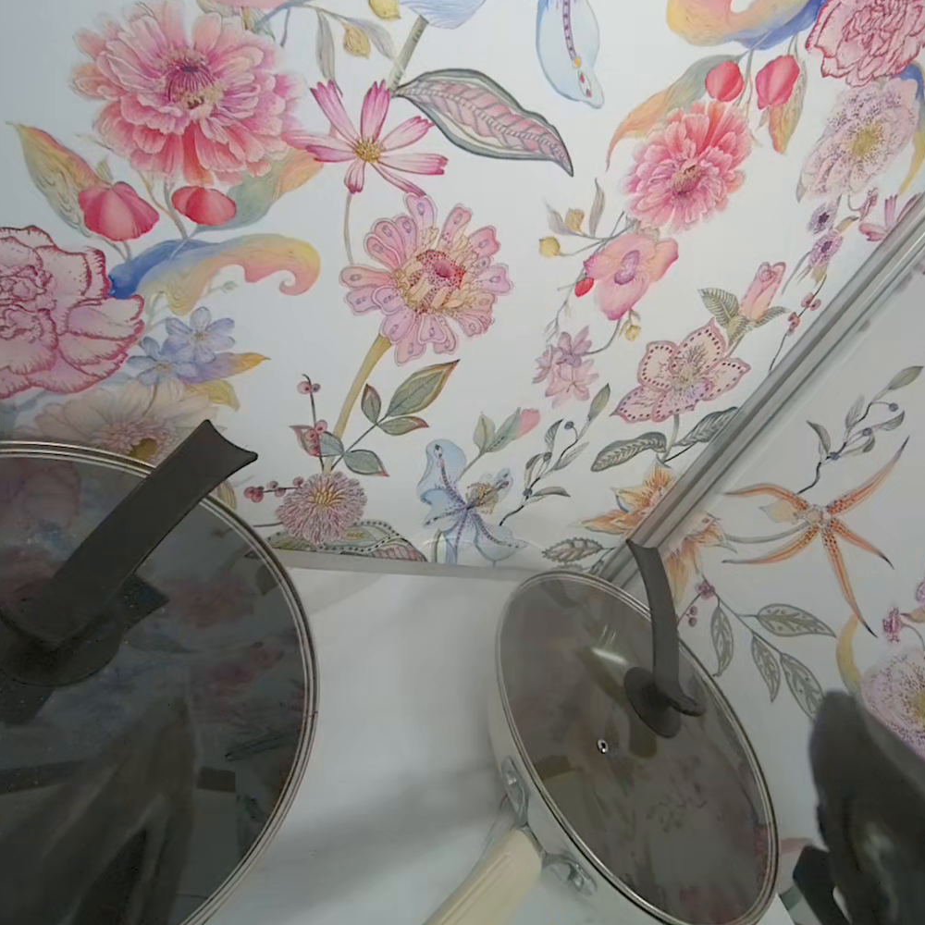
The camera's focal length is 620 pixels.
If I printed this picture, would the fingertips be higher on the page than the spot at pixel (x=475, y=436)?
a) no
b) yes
a)
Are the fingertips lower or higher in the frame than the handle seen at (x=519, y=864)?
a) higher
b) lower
a)
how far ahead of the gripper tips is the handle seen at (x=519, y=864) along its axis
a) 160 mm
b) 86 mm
a)
